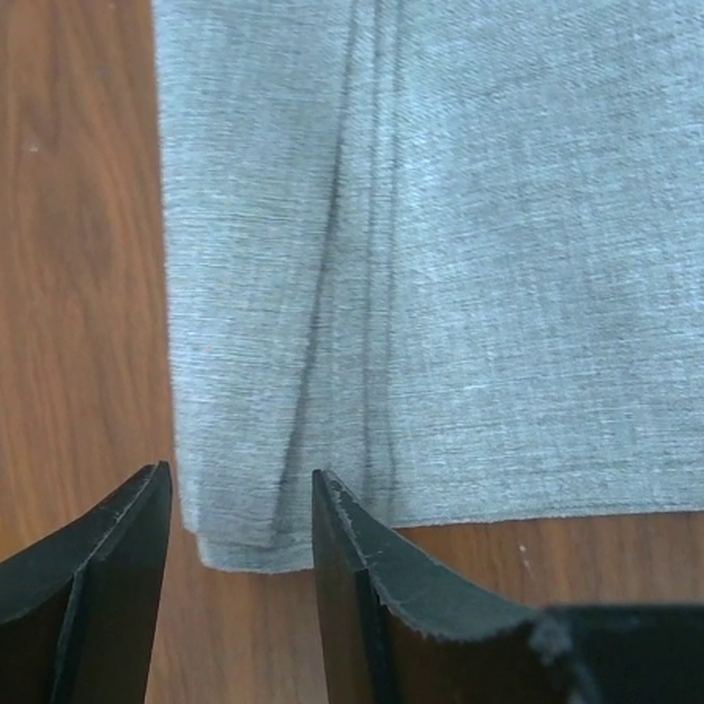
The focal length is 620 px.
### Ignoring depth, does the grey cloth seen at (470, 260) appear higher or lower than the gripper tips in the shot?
In the shot, the grey cloth seen at (470, 260) appears higher than the gripper tips.

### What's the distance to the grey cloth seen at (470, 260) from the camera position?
Looks like 172 mm.

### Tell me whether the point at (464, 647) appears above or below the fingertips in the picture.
The point at (464, 647) appears below the fingertips in the picture.

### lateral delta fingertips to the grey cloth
Best guess: 63 mm right.

